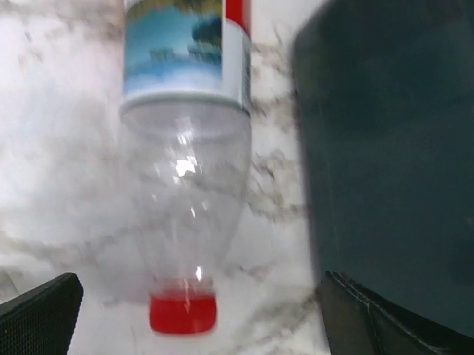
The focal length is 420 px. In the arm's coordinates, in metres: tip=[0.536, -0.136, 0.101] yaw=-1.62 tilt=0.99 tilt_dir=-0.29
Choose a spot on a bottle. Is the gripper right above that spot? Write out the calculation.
Bottle: pixel (186, 100)
Spot straight below the gripper: (168, 277)
Gap right in the image: about 0.001 m
Gap up in the image: about 0.074 m
Image right, in the arm's axes = (cos(yaw), sin(yaw)) = (cos(-1.62), sin(-1.62)) = (-0.049, -0.999)
Image up, in the arm's axes = (-sin(yaw), cos(yaw)) = (0.999, -0.049)
Move = gap right * image right + gap up * image up = 0.001 * (-0.049, -0.999) + 0.074 * (0.999, -0.049) = (0.074, -0.005) m
Goal = tip + move = (0.536, -0.136) + (0.074, -0.005) = (0.610, -0.141) m
Distance to move = sqrt(0.074^2 + (-0.005)^2) = 0.074 m
Lined up (within 0.02 m)? 0.074 >= 0.02, so no
